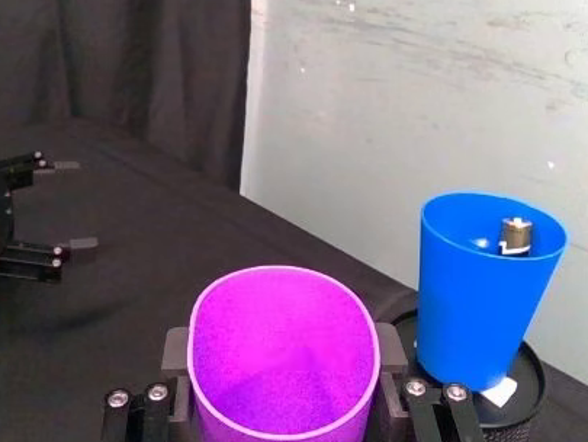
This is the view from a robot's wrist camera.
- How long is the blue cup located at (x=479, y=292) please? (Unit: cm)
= 9.3
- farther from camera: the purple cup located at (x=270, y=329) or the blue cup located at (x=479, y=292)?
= blue cup
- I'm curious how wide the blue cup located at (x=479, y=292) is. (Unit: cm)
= 5.2
